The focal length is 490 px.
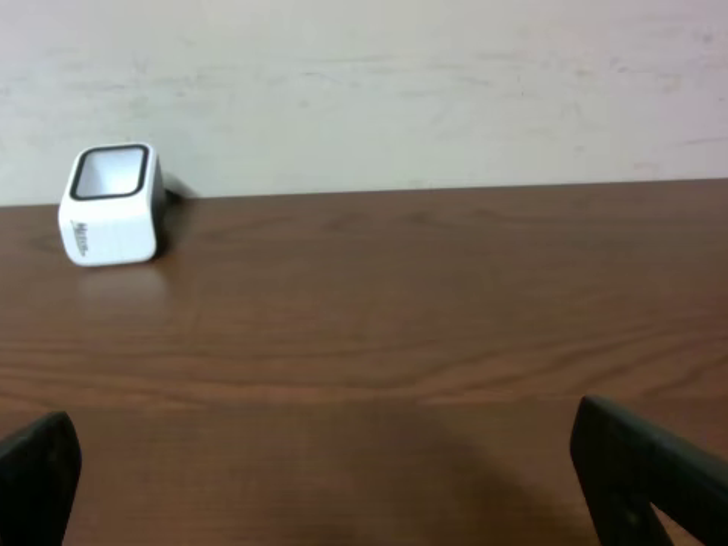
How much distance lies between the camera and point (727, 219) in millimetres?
545

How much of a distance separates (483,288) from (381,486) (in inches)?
8.34

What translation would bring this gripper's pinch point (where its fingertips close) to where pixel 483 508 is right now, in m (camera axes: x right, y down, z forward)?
(0.070, 0.086, 0.164)

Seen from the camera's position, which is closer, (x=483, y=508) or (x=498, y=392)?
(x=483, y=508)

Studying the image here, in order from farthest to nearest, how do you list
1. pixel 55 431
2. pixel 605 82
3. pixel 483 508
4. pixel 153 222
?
pixel 605 82
pixel 153 222
pixel 483 508
pixel 55 431

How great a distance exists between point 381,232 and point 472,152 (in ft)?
0.57

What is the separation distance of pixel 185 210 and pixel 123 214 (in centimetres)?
13.6

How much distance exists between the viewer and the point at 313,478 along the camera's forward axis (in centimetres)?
27.1

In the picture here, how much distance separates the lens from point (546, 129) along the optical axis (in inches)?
23.57

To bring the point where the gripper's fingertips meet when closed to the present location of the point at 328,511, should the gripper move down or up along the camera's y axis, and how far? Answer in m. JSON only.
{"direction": "down", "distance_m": 0.090}

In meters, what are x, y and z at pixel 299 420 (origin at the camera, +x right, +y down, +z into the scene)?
(-0.041, 0.092, 0.305)

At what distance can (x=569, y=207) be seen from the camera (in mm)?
572

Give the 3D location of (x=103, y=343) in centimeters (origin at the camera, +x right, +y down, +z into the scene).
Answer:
(-20.3, 5.5, 36.5)

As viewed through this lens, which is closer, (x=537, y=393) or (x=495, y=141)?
(x=537, y=393)

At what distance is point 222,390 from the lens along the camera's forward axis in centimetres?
32.5

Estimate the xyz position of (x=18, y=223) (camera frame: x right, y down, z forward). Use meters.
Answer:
(-0.412, -0.059, 0.545)

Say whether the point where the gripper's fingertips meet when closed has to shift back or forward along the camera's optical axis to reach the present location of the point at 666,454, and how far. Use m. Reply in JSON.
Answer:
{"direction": "back", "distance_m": 0.018}

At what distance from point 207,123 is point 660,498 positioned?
22.52 inches

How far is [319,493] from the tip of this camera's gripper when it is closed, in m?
0.19

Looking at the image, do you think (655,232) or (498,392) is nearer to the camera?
(498,392)

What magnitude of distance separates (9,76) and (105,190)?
208 millimetres

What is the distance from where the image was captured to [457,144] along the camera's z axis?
1.965ft

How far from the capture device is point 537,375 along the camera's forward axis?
1.124 feet

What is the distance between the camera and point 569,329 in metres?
0.39

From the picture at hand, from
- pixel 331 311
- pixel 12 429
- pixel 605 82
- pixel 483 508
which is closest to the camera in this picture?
pixel 483 508

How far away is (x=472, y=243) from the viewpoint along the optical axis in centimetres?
49.9

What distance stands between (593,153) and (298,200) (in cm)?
36.1
